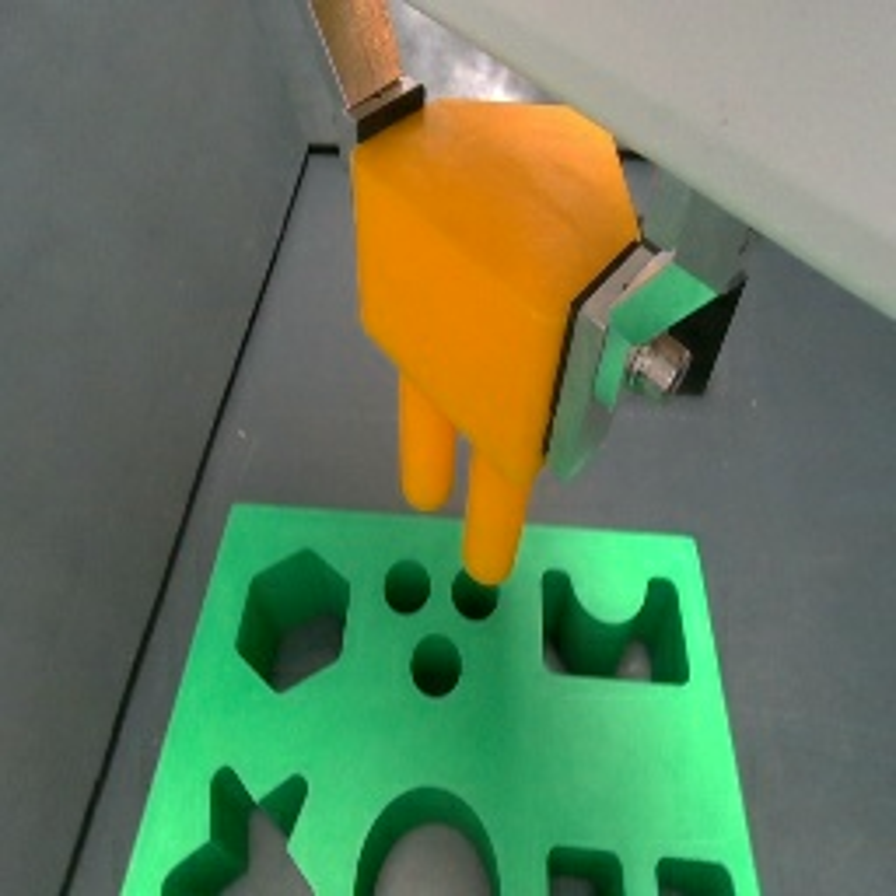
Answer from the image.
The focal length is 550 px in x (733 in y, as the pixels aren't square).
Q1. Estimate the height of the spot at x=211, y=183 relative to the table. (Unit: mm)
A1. 53 mm

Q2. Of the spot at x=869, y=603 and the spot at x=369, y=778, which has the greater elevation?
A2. The spot at x=369, y=778

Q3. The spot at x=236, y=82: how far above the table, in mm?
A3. 68 mm

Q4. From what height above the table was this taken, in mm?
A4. 276 mm

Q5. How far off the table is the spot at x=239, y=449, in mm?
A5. 0 mm

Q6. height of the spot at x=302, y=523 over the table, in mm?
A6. 49 mm

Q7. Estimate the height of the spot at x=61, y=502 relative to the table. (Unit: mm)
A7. 51 mm

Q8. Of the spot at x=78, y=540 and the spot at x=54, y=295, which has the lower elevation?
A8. The spot at x=78, y=540

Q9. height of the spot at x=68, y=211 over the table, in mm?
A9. 97 mm

